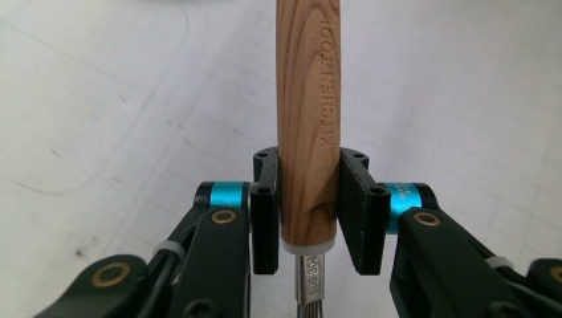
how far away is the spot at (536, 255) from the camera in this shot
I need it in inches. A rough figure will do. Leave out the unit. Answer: 7
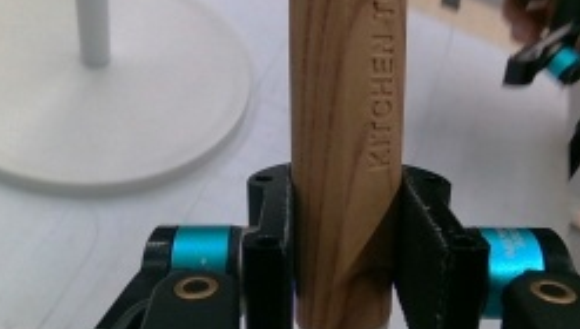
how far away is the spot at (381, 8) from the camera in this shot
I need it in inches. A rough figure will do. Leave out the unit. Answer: 3
